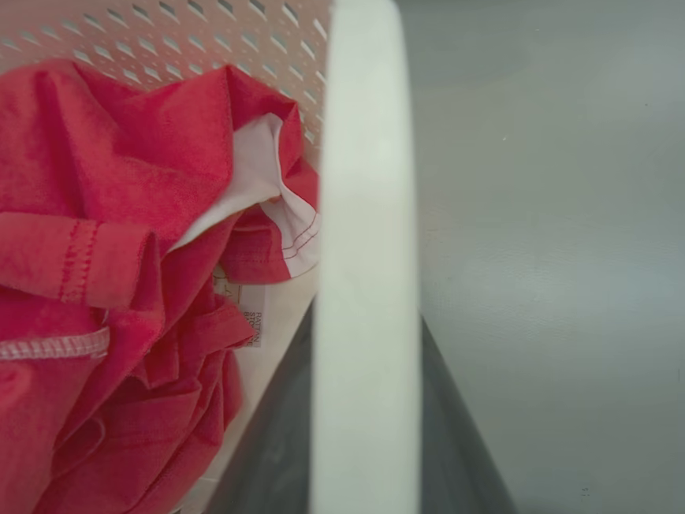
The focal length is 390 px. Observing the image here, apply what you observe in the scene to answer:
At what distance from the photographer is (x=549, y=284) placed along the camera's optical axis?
0.319 metres

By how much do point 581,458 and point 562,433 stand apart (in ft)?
0.080

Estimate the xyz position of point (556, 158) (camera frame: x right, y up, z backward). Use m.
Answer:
(0.193, 0.089, -0.342)

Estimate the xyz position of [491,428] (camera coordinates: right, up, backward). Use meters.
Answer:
(0.133, -0.154, -0.330)

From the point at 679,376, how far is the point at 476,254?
7.68 inches

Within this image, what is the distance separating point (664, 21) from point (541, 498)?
0.441 metres

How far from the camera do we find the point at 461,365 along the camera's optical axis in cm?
34.1

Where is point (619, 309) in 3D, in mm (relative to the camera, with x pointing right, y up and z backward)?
(236, -44, -311)

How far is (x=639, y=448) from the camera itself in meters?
0.290

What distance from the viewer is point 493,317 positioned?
33.4 centimetres

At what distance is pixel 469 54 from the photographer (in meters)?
0.371

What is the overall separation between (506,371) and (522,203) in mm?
148

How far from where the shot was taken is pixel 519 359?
32.9 centimetres

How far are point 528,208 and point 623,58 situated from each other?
173 mm

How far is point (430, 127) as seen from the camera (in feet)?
1.179

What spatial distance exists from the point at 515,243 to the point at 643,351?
14.1 centimetres

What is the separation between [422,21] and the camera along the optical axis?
37.5 cm

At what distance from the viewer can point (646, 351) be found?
0.299 metres
